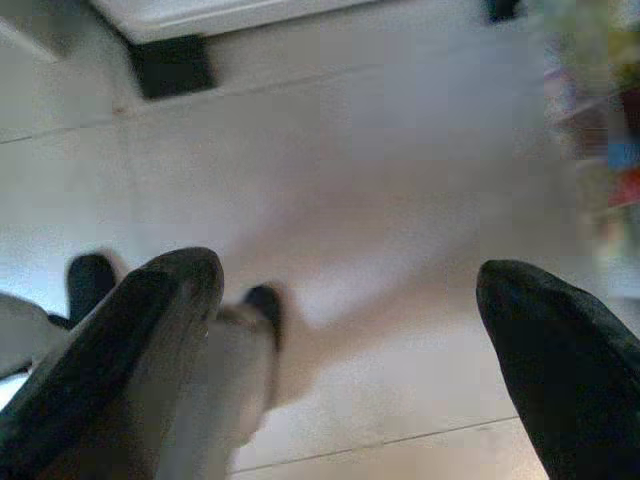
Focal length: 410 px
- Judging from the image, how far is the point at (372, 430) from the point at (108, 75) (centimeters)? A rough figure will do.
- 69 cm.
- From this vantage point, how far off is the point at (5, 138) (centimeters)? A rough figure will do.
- 64 cm.
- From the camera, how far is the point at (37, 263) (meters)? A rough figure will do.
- 0.65 m.
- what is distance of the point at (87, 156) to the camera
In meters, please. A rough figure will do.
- 0.64 m.
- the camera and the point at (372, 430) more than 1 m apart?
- No.
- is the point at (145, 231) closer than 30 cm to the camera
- No.
